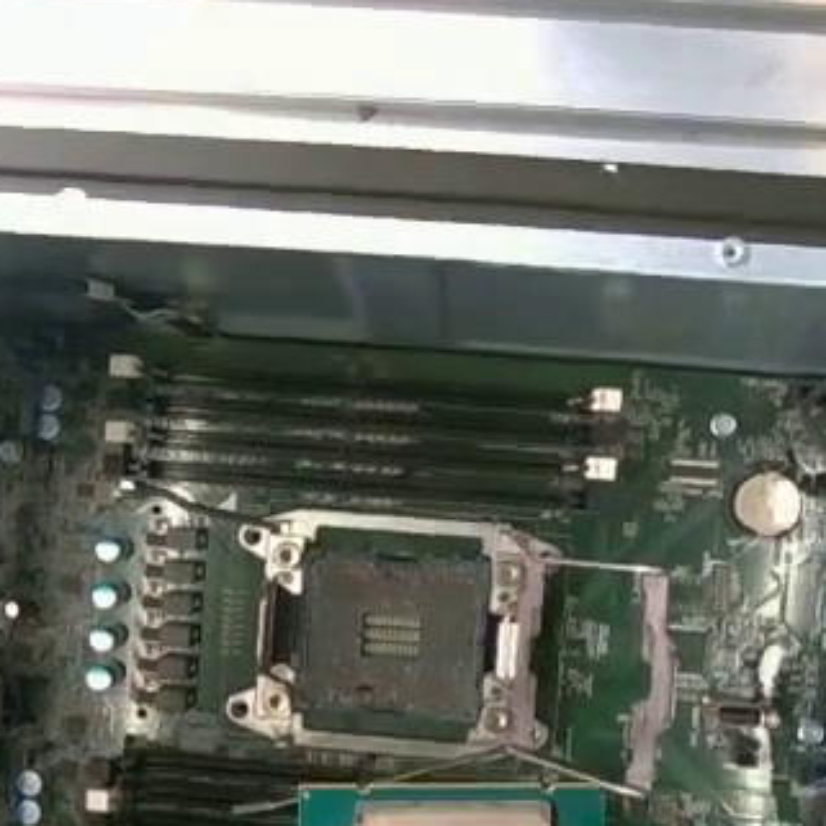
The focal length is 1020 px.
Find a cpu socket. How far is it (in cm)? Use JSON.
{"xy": [397, 631], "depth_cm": 32.6}
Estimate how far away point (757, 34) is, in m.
0.34
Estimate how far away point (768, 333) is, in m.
0.27
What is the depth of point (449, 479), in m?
0.33
